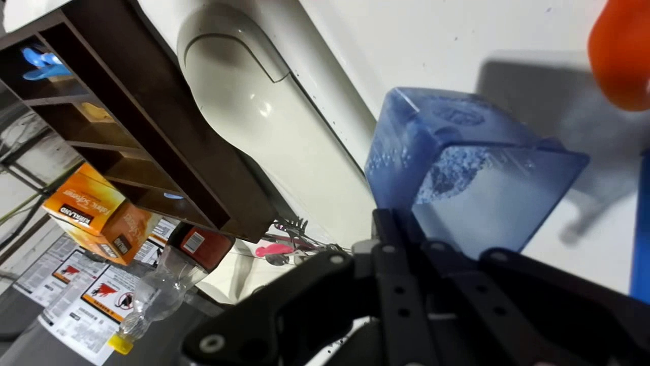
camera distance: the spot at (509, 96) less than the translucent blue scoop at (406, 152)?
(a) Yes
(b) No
(b)
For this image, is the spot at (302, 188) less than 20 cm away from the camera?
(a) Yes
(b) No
(b)
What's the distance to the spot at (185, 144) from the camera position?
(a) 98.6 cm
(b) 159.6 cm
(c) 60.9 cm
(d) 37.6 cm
(d)
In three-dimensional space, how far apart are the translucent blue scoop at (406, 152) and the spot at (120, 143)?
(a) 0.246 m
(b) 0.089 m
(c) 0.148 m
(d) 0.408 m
(d)
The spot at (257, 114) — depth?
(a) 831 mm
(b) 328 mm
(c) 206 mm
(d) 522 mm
(b)
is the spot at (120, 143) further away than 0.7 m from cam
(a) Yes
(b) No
(b)
